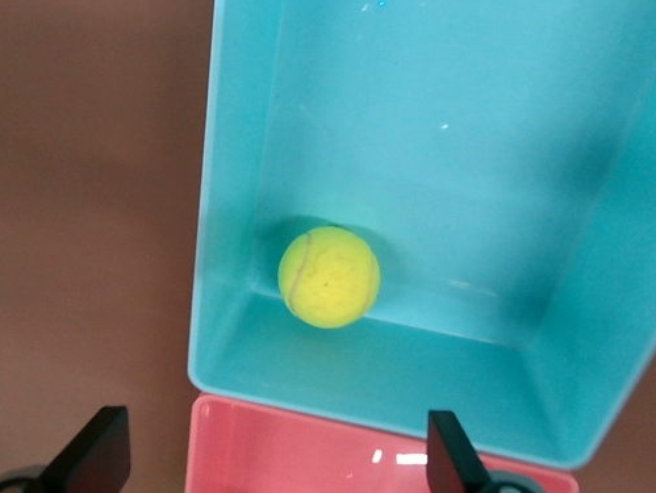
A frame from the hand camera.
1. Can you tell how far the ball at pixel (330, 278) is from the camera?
0.309 m.
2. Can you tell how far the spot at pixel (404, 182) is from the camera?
0.333 m.
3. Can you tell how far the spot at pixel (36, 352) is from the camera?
0.438 m.
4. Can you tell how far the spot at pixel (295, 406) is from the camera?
0.301 m.
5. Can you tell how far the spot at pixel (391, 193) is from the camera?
0.338 m.
